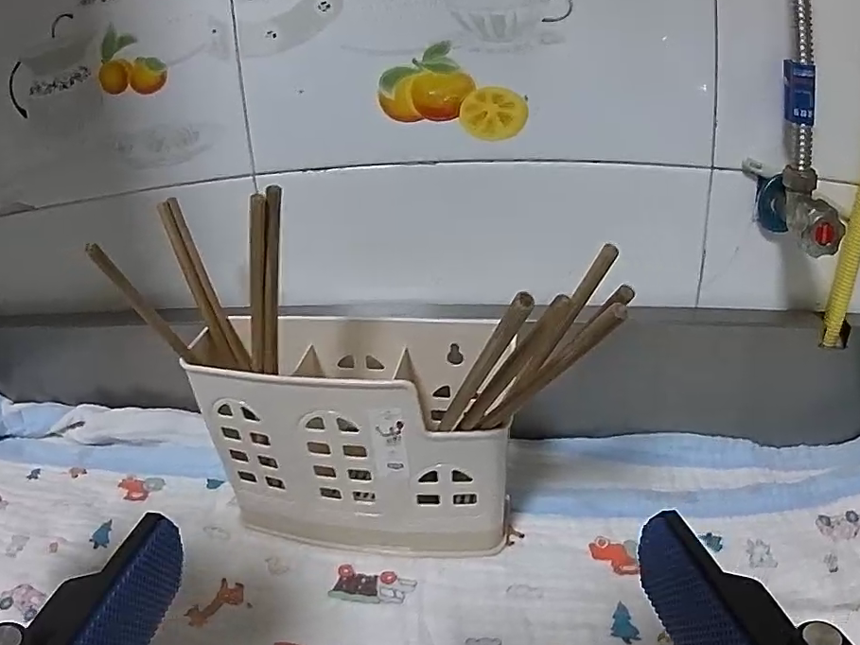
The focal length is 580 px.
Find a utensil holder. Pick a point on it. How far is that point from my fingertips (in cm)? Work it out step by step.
Where the fingertips would meet: at (410, 517), depth ≈ 12.9 cm
Utensil holder: at (331, 449), depth ≈ 33.6 cm
Forward = object depth - fingertip depth = 33.6 - 12.9 = 20.7 cm
Right of the fingertips ≈ -4.4 cm
Down from the fingertips ≈ 1.8 cm
Straight-line distance = √(forward² + right² + down²) = √(20.7² + (-4.4)² + 1.8²) = 21.2 cm
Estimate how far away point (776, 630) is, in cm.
6.8
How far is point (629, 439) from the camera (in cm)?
43.8
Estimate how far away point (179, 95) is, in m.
0.384
